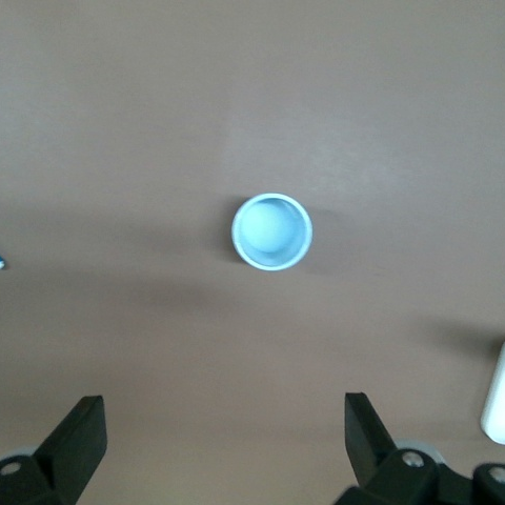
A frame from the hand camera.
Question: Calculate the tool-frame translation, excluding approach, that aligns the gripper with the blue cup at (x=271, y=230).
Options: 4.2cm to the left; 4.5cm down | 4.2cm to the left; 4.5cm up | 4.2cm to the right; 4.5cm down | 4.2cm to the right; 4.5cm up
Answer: 4.2cm to the right; 4.5cm up

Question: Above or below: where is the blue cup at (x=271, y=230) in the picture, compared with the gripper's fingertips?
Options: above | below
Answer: above

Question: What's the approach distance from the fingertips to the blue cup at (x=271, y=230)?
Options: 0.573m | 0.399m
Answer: 0.399m

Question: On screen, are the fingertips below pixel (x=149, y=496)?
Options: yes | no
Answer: no

